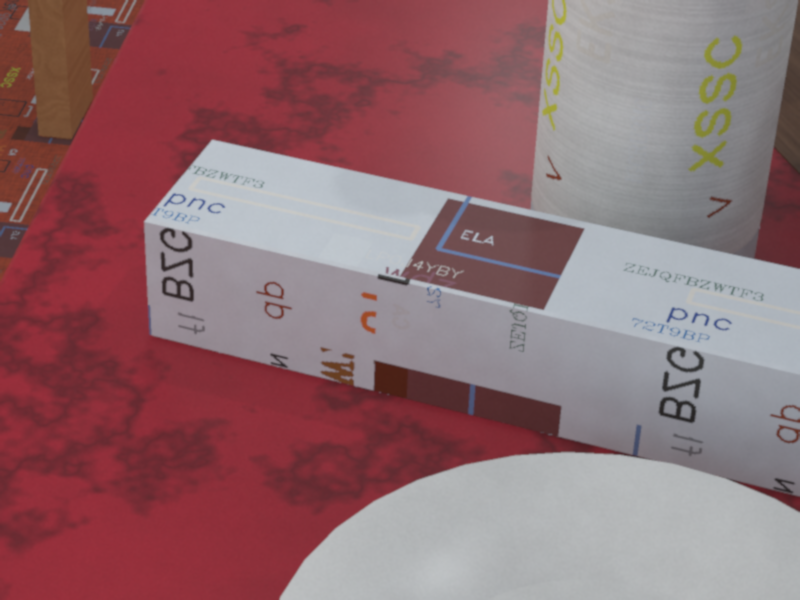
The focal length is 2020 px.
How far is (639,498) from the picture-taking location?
19.10 inches

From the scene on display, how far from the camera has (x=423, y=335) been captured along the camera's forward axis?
0.518m

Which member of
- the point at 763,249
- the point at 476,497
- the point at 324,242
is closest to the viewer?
the point at 476,497

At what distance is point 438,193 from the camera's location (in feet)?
1.782

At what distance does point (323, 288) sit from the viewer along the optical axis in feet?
1.708

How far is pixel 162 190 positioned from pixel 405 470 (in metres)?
0.146

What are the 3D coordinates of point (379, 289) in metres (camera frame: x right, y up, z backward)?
(-0.005, 0.003, -0.515)

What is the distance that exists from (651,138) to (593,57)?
2.7cm

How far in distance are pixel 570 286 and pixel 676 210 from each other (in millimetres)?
54

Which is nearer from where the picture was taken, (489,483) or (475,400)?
(489,483)

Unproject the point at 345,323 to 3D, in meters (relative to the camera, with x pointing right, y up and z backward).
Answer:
(-0.014, -0.006, -0.525)

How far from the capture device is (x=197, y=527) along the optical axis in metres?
0.490

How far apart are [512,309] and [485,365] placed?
2.0 centimetres

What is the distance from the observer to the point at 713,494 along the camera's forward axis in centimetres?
48.5

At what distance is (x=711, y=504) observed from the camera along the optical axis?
1.585 feet

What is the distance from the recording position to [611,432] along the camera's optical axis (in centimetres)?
51.5

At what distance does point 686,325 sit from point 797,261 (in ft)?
0.345

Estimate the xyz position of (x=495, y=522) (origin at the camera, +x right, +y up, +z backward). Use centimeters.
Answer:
(2.3, -5.3, -47.9)

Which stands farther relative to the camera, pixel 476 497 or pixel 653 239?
pixel 653 239

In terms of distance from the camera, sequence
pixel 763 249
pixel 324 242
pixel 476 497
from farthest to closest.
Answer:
pixel 763 249, pixel 324 242, pixel 476 497

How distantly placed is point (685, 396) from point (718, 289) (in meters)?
0.030

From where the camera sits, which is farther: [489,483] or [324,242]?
[324,242]

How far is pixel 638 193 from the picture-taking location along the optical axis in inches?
21.51
